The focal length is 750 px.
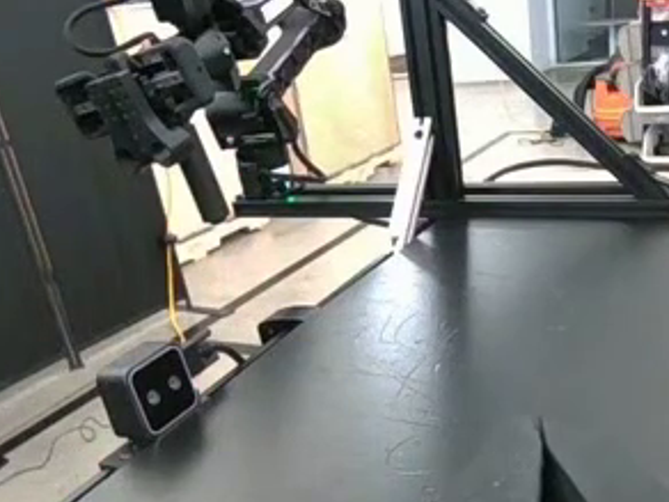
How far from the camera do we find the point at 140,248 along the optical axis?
2.854 m

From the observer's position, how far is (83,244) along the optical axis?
2676 millimetres

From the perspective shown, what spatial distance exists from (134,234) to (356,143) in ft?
4.482

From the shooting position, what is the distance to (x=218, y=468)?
419mm

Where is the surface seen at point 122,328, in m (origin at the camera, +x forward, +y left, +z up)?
(2.804, 0.744, -0.285)

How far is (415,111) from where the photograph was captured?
0.782 m

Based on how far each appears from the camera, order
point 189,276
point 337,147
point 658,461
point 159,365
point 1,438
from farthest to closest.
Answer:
1. point 337,147
2. point 189,276
3. point 1,438
4. point 159,365
5. point 658,461

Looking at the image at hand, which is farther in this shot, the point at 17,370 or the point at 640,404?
the point at 17,370

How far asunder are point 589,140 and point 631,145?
6.038 ft

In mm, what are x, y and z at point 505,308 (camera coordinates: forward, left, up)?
(547, -129, -43)

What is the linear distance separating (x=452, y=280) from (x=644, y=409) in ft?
0.833

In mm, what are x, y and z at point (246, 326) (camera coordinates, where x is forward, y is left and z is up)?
(2627, 293, -264)

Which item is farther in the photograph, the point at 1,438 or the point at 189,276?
the point at 189,276

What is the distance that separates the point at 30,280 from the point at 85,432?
1.829 ft

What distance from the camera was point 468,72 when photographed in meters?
3.981

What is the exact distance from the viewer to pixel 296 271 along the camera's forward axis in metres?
3.021

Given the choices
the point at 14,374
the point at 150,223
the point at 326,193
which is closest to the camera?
the point at 326,193

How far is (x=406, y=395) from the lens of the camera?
17.94 inches

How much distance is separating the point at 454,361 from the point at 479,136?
12.272 feet

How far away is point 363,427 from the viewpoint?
16.85 inches

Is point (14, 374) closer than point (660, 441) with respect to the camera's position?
No

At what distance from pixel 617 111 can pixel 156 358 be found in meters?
3.272

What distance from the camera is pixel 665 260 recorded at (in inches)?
22.94
